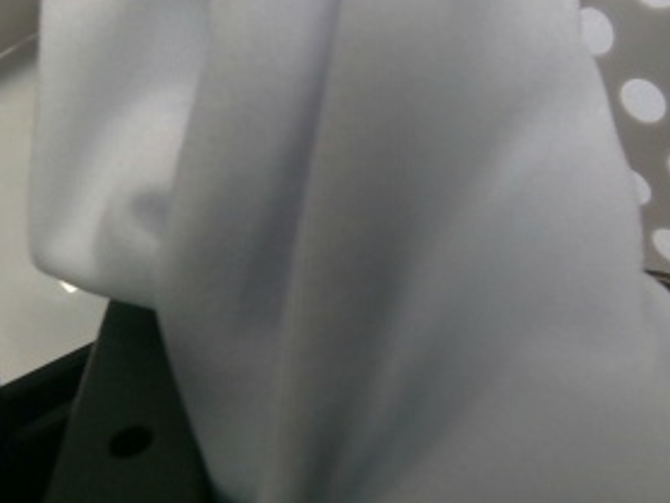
I'm checking: the surface at (350, 147) further than 10 cm from the camera? Answer yes or no.
Answer:
no
Please determine how far apart the surface at (350, 147) and the surface at (242, 116) are. Report lengths in centimeters. Use a full sentence.
Answer:
Measured in 3D, the distance from the surface at (350, 147) to the surface at (242, 116) is 1.4 cm.
What's the depth to the surface at (242, 116)? Report lengths in centimeters. Use a full sentence.
Answer:
The distance from the camera to the surface at (242, 116) is 6.4 cm.
What's the camera depth reading for the surface at (338, 485)? Report lengths in centimeters. Use a full sentence.
Answer:
The surface at (338, 485) appears at a camera distance of 6.5 cm.
Work out how far the surface at (422, 422) is from the surface at (266, 130). Report lengths in centimeters. Use a full sentence.
Answer:
In the real scene, the surface at (422, 422) and the surface at (266, 130) are separated by 4.1 cm, point to point.
Work out how far the surface at (422, 422) is from the camera's viewpoint. Report lengths in centimeters. Use a full sentence.
Answer:
By my estimate, the surface at (422, 422) is 6.6 cm from the camera.
So how far away from us is the surface at (285, 226) in this picture? Report lengths in centimeters. Use a full sentence.
Answer:
The surface at (285, 226) has a depth from the camera of 6.5 cm.
What's the distance to the surface at (101, 166) from the camera position? Report lengths in centimeters. Use a full sentence.
Answer:
The surface at (101, 166) lies at roughly 7.9 cm from the camera.
